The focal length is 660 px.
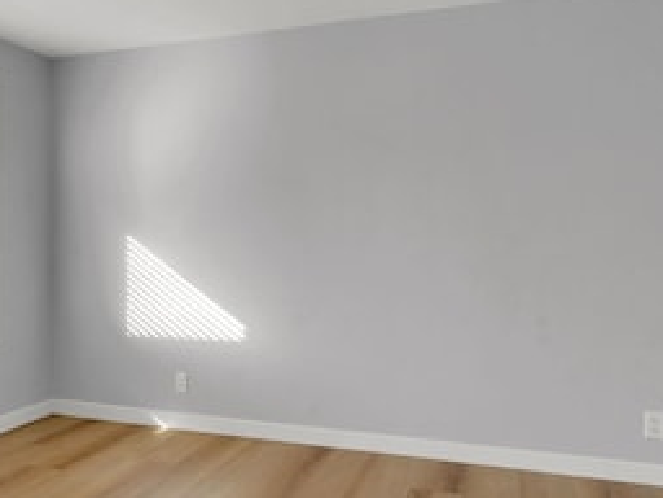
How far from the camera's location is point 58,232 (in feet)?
14.0

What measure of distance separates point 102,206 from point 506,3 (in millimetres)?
2673

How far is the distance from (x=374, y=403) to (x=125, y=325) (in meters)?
1.66

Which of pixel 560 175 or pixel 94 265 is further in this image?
pixel 94 265

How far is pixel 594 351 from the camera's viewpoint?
11.4 ft

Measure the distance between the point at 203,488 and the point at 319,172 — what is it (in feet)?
6.01

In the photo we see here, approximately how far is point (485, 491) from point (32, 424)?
275 cm

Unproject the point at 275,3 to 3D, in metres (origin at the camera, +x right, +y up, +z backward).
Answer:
(-0.32, 1.29, -3.47)

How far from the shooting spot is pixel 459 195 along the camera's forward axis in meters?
3.64

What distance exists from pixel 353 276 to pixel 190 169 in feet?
3.98

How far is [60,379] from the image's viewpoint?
4.29 metres

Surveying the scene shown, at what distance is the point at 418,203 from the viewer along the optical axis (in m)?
3.70

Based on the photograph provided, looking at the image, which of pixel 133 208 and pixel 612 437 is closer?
pixel 612 437

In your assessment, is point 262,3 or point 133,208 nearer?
point 262,3

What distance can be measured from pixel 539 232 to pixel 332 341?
49.0 inches

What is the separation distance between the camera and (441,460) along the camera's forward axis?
12.0 ft

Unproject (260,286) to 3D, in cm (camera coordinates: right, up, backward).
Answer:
(-46, -22, -393)

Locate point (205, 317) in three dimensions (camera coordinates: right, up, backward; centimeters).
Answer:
(-81, -43, -402)

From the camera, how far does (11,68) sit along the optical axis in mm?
3894

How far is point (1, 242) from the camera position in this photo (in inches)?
151

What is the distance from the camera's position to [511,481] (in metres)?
3.41
